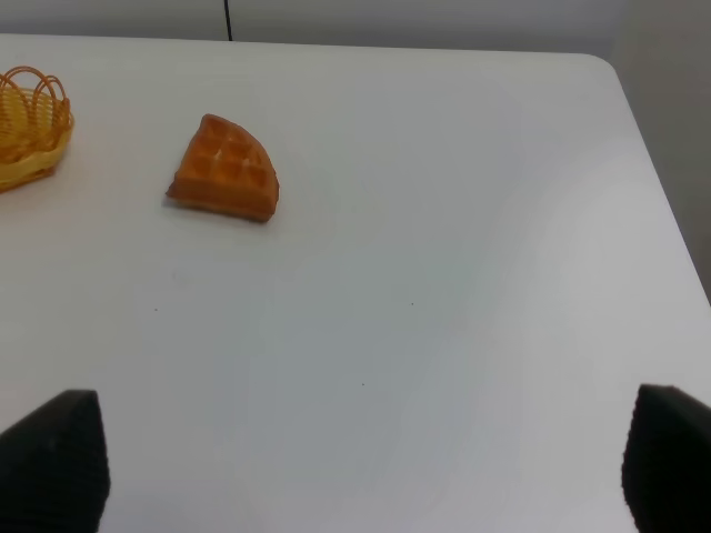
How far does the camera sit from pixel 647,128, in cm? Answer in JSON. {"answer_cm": 83.2}
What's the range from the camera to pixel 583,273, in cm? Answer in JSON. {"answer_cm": 51.4}
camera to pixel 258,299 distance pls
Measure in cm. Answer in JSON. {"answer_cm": 48.1}
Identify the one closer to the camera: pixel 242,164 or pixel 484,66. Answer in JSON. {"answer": "pixel 242,164"}
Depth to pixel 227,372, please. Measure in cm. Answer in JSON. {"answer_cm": 44.2}
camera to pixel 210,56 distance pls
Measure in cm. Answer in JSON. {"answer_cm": 66.5}
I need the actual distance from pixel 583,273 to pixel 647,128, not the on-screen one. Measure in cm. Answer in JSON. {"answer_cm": 40.6}
